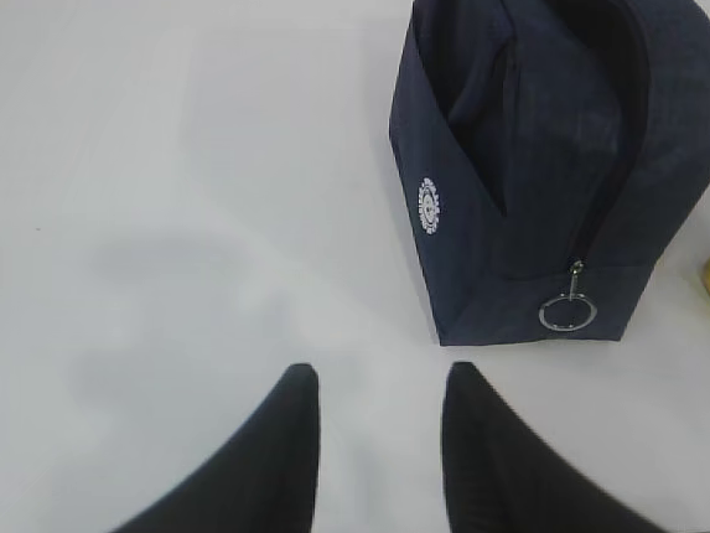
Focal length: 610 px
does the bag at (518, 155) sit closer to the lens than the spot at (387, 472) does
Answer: Yep
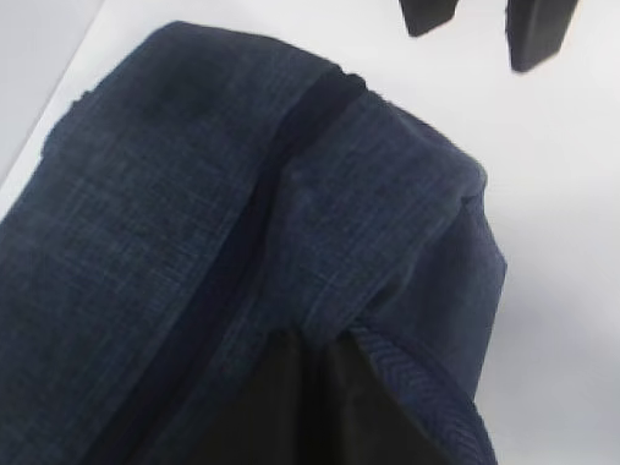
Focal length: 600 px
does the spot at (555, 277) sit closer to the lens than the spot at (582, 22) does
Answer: Yep
